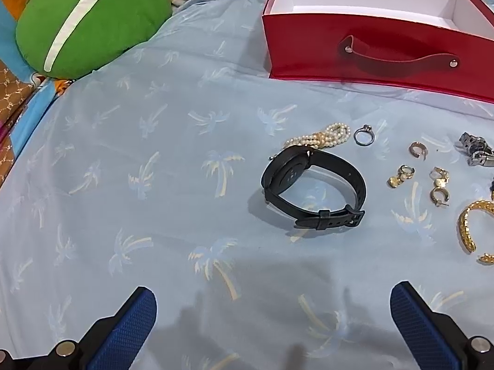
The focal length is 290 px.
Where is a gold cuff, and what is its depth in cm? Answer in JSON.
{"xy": [486, 205], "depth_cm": 20.8}
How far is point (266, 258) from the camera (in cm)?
21.9
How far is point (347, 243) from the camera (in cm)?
21.6
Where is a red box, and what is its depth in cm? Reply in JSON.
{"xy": [334, 21], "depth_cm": 25.7}
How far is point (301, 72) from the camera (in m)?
0.332
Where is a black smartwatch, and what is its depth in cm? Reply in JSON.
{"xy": [292, 161], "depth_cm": 22.1}
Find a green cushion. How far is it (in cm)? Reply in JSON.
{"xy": [116, 15], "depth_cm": 44.4}
